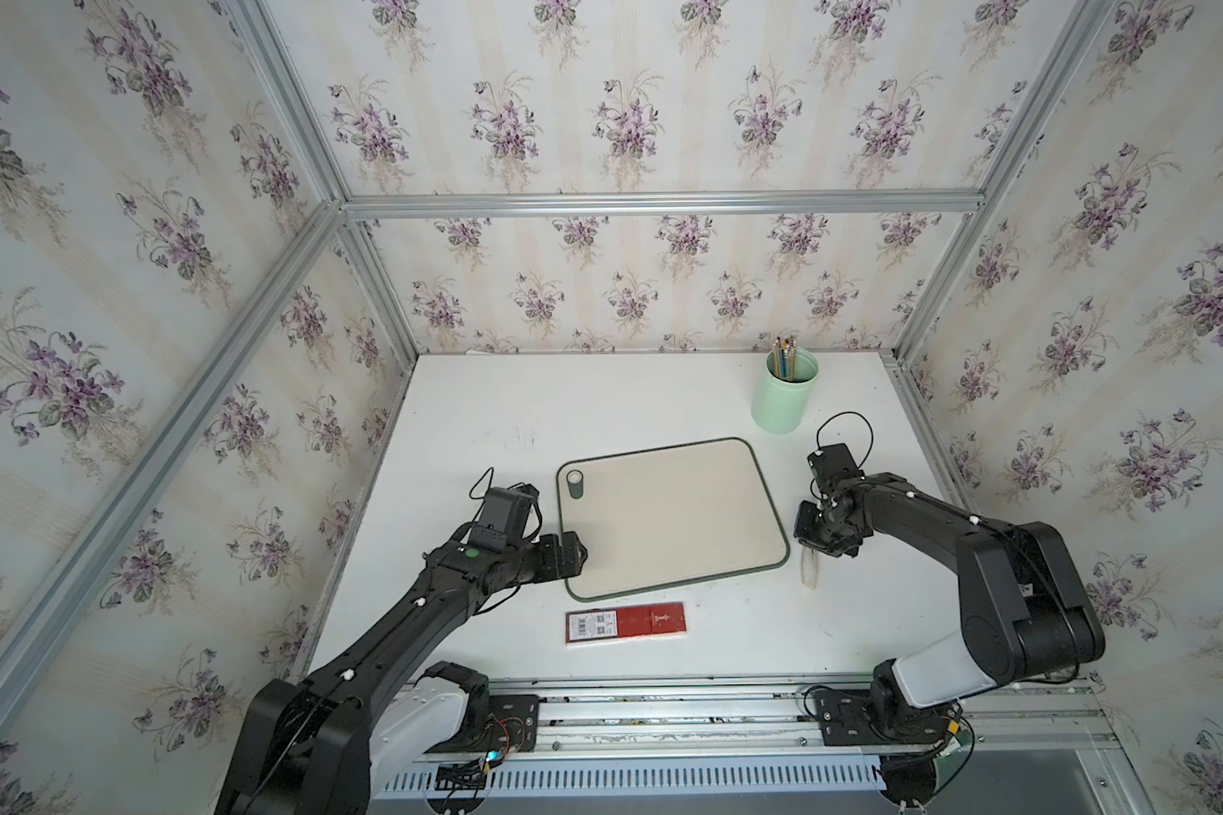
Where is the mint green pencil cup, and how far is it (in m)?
(781, 400), 1.028 m
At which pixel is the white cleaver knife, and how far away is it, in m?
(808, 554), 0.899 m
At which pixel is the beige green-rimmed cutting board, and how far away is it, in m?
(676, 513), 0.966 m
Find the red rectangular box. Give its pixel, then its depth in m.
(642, 620), 0.826 m
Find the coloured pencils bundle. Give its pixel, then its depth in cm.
(783, 350), 99.3 cm
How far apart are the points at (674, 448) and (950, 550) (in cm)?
59.1
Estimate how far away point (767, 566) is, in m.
0.89
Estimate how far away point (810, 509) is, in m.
0.85
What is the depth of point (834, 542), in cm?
81.0
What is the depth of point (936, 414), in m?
1.18
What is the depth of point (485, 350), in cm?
125.7
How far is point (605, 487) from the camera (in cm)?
99.4
